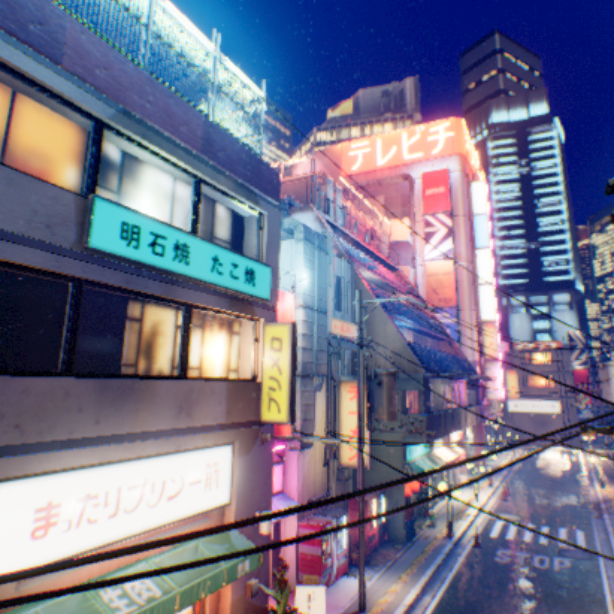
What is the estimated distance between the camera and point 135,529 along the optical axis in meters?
9.06

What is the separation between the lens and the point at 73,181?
8.70 metres

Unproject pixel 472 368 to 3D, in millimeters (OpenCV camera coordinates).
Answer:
(13271, 4726, 38313)

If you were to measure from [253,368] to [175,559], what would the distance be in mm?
4638

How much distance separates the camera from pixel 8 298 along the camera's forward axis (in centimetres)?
769

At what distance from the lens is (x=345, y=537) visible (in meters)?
18.7

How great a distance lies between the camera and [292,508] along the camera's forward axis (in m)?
3.01

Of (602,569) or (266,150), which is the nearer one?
(602,569)

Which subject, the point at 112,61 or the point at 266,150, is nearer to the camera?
the point at 112,61

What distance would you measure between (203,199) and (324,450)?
11.7 meters

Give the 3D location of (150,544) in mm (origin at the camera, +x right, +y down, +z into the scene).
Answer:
(-784, 1179, 2546)

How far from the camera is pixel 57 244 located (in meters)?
7.72

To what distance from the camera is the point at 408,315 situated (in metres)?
29.6

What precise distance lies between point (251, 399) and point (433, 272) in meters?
34.8

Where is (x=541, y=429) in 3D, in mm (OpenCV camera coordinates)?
(29779, 15241, 61257)

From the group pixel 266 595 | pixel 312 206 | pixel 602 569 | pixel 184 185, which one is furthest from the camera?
pixel 312 206

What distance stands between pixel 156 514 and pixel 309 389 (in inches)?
351

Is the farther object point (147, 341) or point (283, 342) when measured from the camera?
point (283, 342)

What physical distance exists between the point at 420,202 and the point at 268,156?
121 feet

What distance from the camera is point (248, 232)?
1359cm

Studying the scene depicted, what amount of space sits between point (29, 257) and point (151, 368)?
365 centimetres

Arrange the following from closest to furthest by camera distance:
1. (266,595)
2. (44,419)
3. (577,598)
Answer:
1. (44,419)
2. (266,595)
3. (577,598)

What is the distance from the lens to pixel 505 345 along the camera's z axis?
64.3 metres
